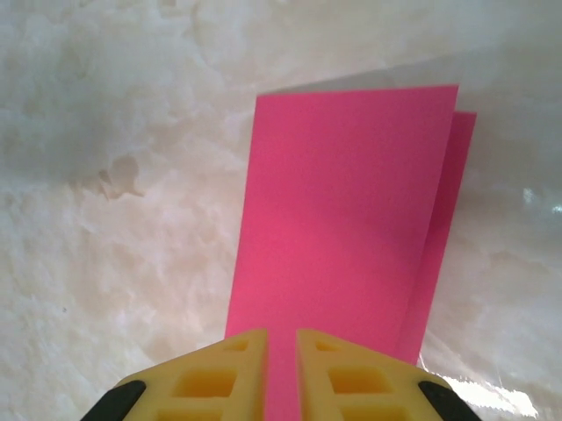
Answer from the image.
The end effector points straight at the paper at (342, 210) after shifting 2.6 cm right and 0.9 cm up.
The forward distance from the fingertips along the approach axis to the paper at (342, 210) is 6.7 cm.
